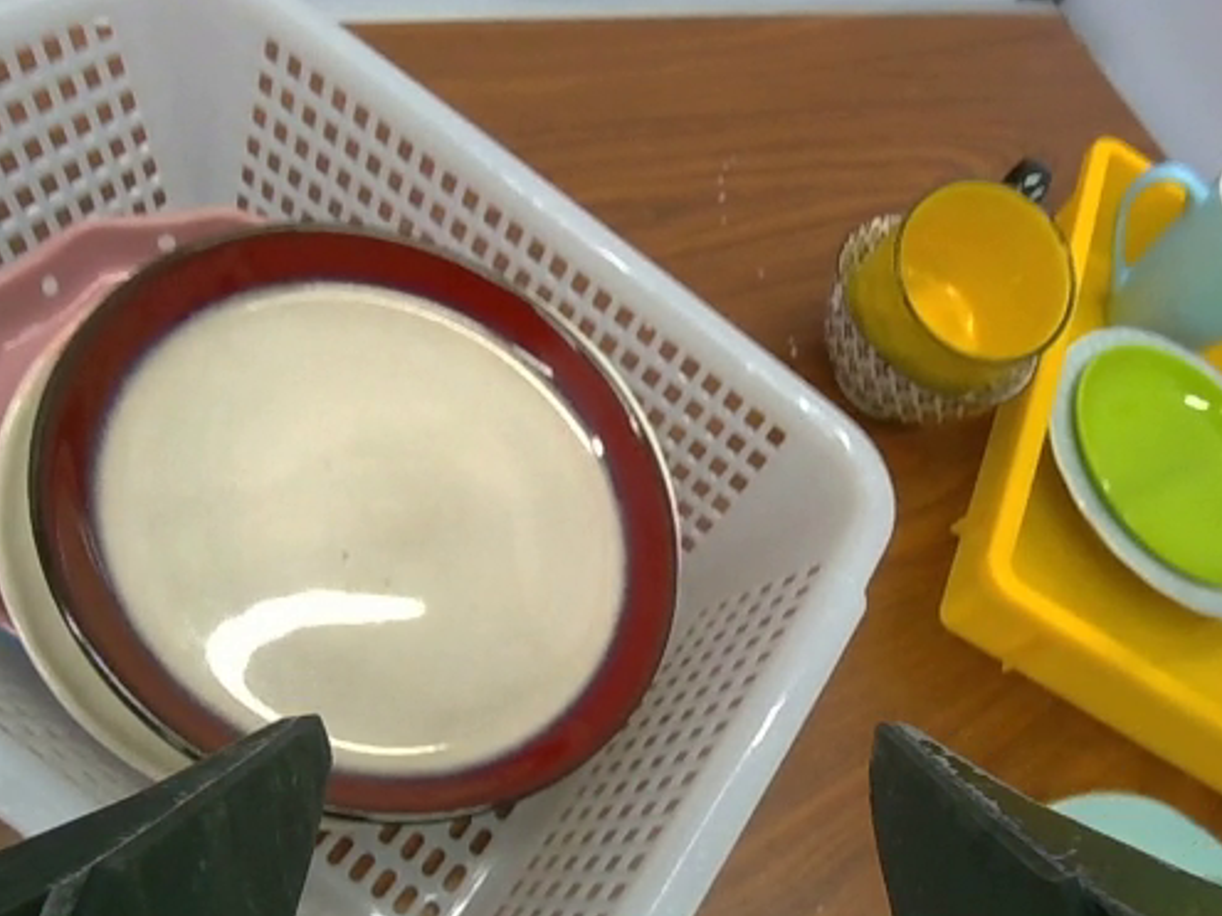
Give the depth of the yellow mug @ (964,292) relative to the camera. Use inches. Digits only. 18.7
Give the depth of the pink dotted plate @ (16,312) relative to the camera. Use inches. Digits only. 12.7
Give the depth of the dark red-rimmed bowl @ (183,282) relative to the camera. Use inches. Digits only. 11.5
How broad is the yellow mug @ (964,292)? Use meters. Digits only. 0.099
